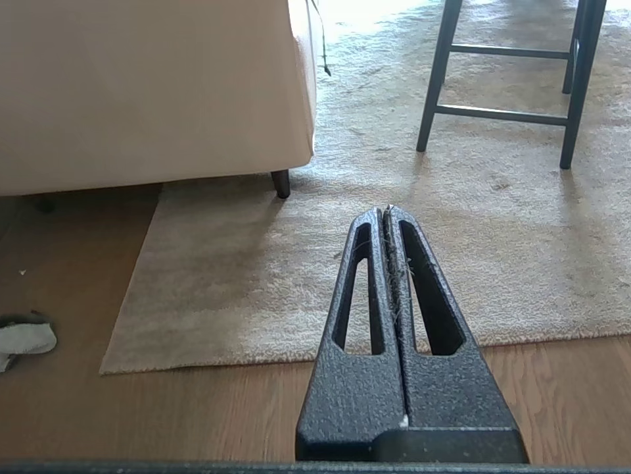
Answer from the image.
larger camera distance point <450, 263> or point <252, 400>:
Point <450, 263>.
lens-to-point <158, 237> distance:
106.9 centimetres.
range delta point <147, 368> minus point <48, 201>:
-35.8 centimetres.
